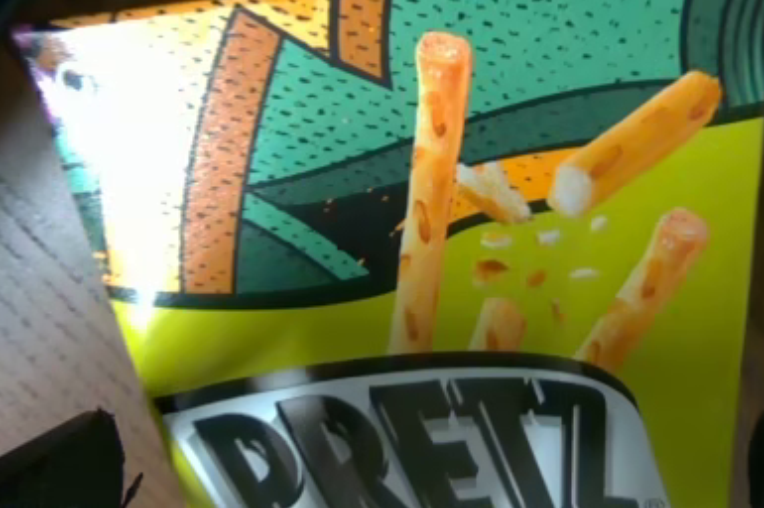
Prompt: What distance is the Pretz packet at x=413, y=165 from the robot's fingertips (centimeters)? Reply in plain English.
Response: The distance from the fingertips to the Pretz packet at x=413, y=165 is 4.9 cm.

